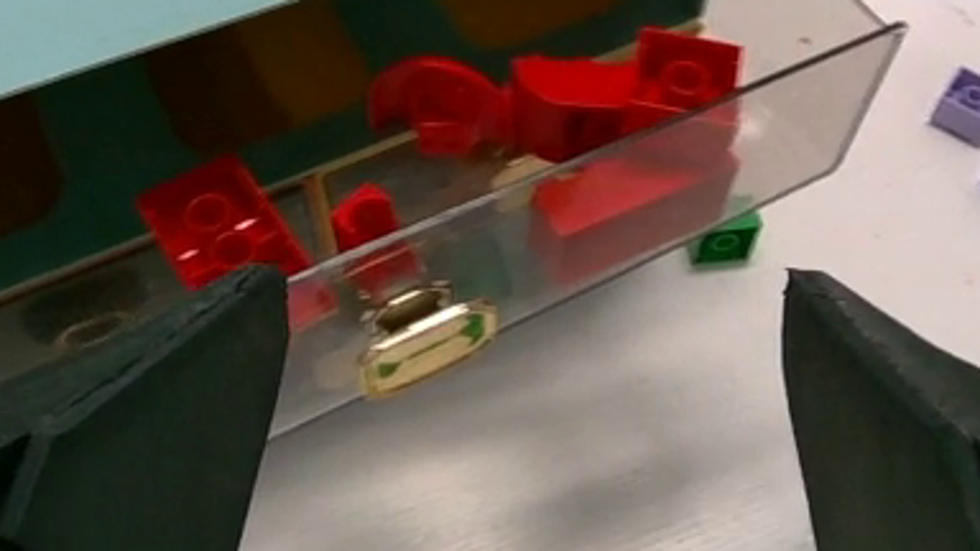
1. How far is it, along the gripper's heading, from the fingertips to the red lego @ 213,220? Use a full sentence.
Along where the gripper points, the separation between its tips and the red lego @ 213,220 is 3.8 in.
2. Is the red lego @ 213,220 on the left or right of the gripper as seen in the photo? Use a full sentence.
Compared with the jaws, the red lego @ 213,220 is off to the left.
